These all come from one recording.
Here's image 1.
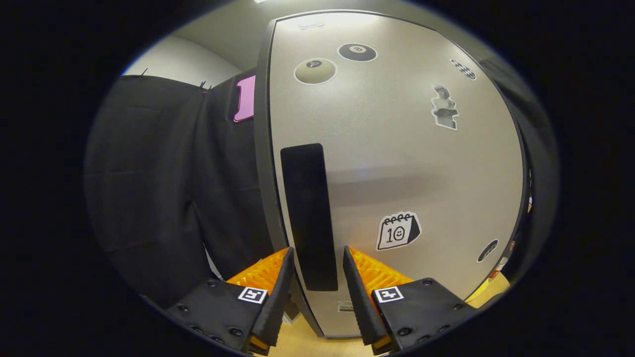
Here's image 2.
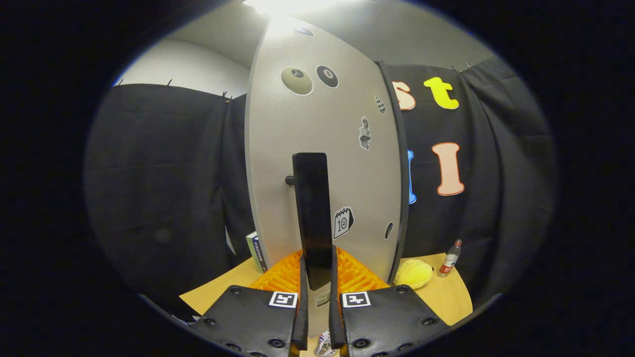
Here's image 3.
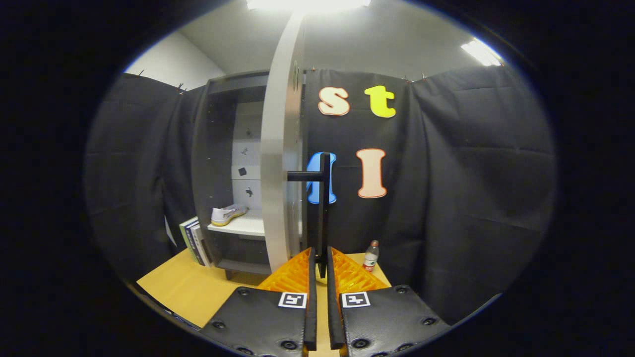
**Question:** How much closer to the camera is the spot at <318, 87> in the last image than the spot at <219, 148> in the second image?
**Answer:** 19.5 centimeters

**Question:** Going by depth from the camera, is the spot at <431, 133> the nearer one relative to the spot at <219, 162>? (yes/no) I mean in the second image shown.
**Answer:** yes

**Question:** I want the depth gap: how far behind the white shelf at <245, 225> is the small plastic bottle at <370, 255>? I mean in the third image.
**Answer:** approx. 9.5 centimeters

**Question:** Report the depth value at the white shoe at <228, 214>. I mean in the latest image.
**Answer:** approx. 51.0 centimeters

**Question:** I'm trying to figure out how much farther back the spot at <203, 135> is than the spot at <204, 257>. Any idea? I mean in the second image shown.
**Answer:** approx. 12.4 centimeters

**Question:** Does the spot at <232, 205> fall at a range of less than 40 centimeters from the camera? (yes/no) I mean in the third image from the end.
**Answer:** no

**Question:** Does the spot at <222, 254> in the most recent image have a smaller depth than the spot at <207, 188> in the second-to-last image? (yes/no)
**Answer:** yes

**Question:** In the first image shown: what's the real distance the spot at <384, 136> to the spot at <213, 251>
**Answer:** approx. 86.1 centimeters

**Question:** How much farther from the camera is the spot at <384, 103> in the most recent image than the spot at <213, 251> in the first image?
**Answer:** 23.4 centimeters

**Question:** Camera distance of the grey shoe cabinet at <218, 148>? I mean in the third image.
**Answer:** approx. 55.2 centimeters

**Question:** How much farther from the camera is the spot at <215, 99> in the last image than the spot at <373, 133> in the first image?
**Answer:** 31.2 centimeters

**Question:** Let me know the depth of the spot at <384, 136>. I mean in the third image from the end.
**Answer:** approx. 14.0 centimeters

